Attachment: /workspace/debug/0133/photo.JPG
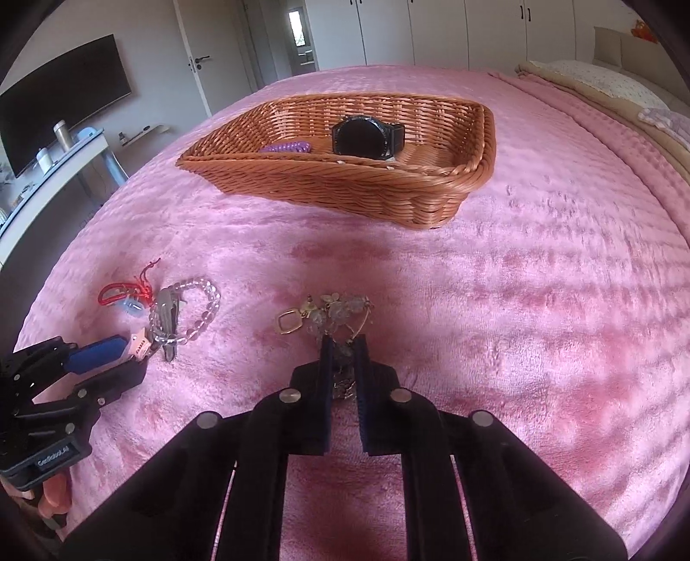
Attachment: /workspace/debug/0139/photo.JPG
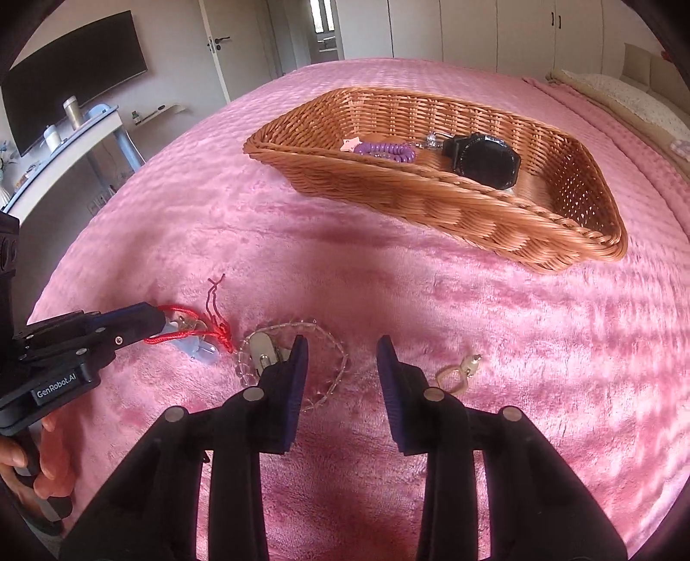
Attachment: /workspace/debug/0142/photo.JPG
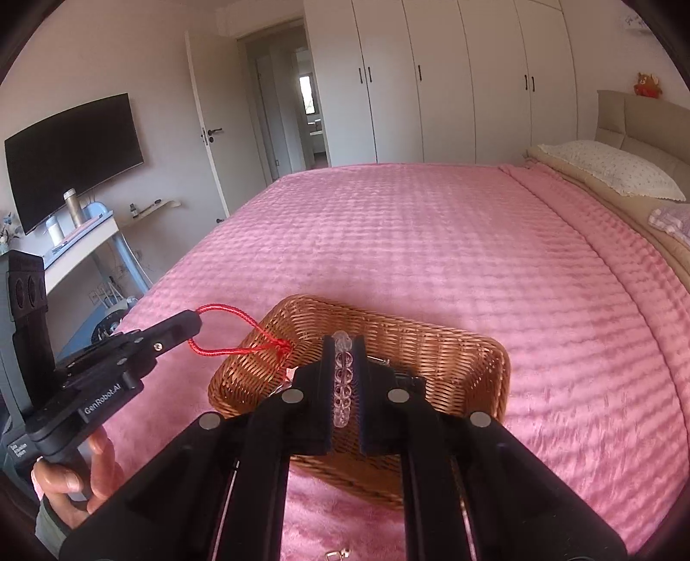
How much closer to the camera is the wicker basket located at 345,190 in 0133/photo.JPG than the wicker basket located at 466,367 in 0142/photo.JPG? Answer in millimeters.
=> 94 mm
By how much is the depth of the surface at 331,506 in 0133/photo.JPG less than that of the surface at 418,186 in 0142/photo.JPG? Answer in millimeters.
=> 775 mm
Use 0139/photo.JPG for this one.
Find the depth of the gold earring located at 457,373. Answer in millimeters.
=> 118 mm
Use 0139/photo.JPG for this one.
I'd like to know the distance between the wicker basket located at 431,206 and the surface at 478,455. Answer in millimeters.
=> 142 mm
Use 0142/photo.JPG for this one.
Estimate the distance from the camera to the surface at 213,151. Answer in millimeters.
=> 1851 mm
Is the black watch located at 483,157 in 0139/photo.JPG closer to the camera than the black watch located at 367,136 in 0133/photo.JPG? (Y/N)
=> Y
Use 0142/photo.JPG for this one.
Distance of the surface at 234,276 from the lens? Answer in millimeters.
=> 532 mm
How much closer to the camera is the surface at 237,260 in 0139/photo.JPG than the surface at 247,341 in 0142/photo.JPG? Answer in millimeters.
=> 115 mm
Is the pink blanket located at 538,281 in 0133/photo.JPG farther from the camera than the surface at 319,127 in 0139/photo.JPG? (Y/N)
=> N
